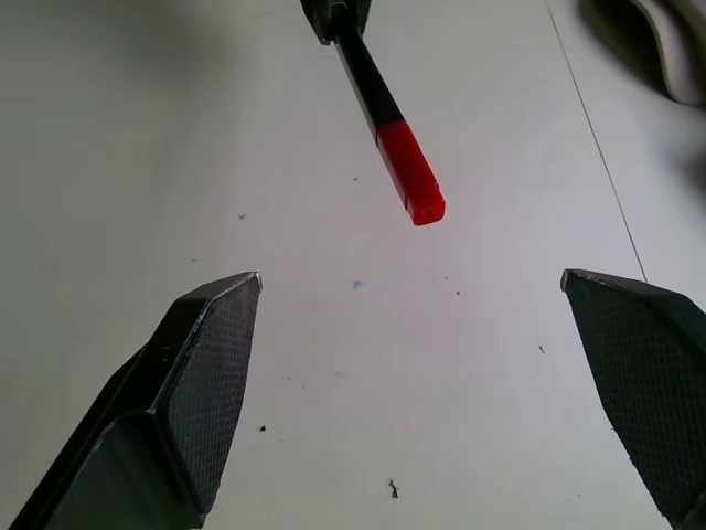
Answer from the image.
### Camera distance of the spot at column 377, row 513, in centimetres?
14.8 cm.

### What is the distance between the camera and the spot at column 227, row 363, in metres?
Somewhere near 0.080 m.

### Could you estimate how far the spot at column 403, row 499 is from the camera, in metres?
Somewhere near 0.155 m.

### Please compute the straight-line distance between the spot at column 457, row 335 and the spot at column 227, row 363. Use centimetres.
That's roughly 13.3 cm.

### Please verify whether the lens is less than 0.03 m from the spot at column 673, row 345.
No

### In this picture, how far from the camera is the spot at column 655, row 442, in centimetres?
Close to 7.1 cm.

